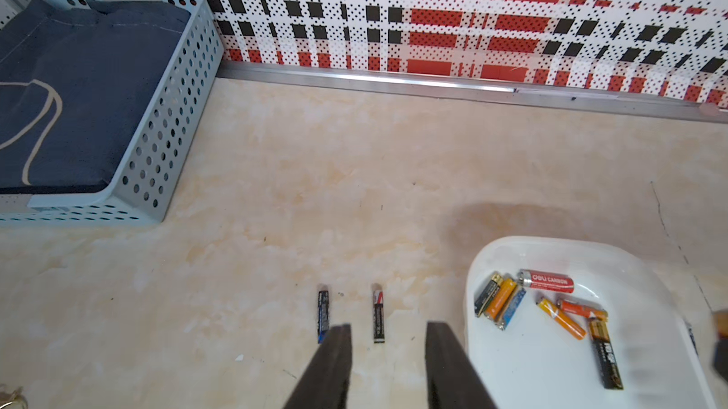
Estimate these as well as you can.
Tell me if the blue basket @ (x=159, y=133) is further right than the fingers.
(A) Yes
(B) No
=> B
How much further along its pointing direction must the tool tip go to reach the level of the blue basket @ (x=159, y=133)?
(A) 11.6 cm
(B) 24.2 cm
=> B
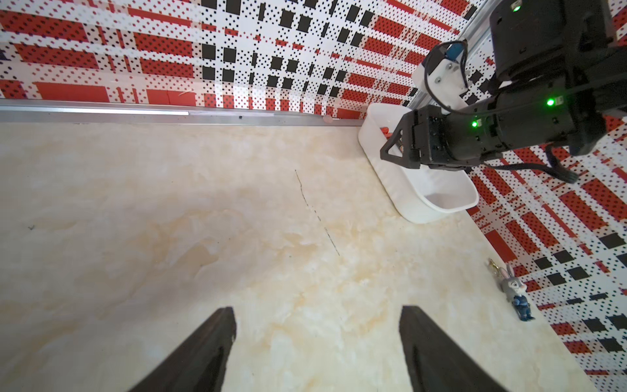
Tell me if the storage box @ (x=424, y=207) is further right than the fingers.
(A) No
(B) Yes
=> B
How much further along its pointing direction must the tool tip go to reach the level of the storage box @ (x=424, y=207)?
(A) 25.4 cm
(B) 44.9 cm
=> A
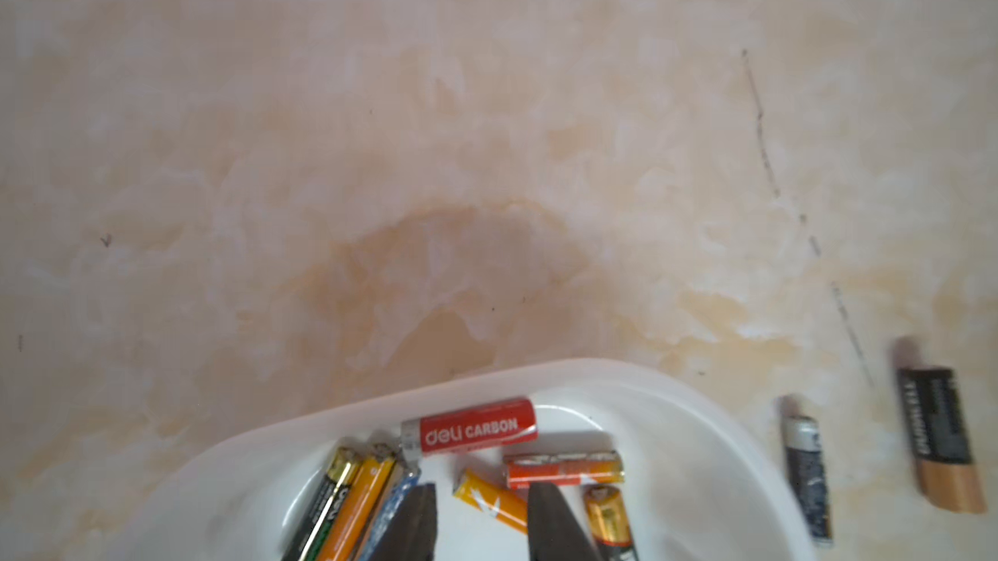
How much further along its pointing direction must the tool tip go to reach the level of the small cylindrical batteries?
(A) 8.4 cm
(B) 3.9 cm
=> B
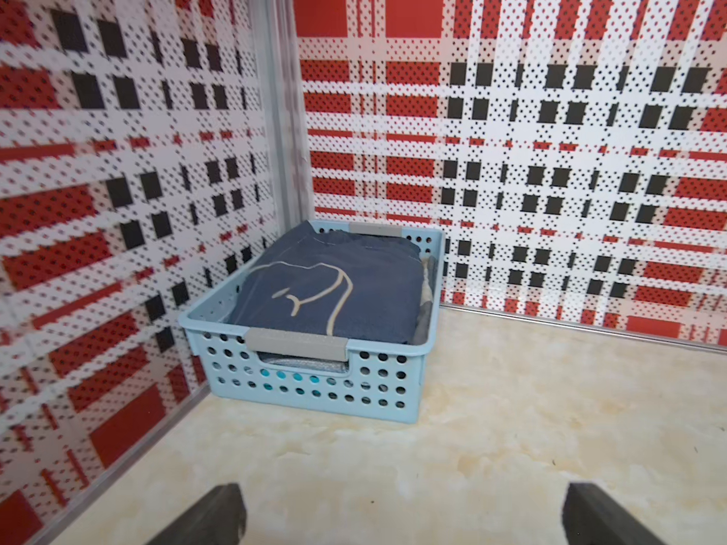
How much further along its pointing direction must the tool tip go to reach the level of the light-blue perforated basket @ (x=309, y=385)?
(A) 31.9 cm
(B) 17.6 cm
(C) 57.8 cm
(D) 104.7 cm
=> B
